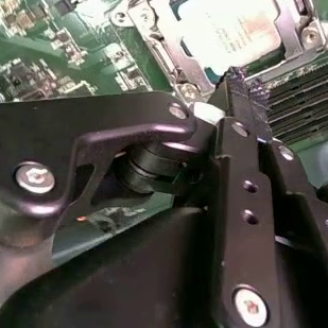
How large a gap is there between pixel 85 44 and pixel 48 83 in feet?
0.108

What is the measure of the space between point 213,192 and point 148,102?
0.103 feet

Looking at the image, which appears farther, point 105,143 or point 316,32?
point 316,32

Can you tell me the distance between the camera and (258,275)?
6.9cm

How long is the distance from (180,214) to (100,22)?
155mm

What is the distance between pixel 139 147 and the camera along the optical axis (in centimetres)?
10.6

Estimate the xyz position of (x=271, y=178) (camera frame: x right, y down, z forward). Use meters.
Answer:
(0.028, 0.004, 0.111)

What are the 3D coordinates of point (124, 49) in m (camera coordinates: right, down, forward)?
(-0.021, -0.060, 0.221)

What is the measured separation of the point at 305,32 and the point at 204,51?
0.169 feet

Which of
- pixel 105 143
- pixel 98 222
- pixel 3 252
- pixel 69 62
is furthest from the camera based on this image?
pixel 98 222

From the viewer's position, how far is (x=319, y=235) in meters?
0.086

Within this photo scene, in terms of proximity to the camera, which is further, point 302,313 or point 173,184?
point 173,184

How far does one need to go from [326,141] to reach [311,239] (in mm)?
172

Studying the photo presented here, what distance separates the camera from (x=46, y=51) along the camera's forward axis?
0.225 metres

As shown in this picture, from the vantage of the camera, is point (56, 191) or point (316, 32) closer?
point (56, 191)

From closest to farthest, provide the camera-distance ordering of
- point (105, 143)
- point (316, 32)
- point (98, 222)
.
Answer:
point (105, 143), point (316, 32), point (98, 222)

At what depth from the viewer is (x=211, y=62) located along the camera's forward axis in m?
0.213

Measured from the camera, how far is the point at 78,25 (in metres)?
0.215

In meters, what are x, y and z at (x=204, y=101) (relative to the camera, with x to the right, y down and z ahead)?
(0.022, -0.034, 0.228)

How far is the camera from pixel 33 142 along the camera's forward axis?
0.265 ft

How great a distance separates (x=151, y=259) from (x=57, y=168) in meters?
0.023

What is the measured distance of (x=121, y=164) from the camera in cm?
10.9

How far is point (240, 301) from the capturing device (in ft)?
0.210
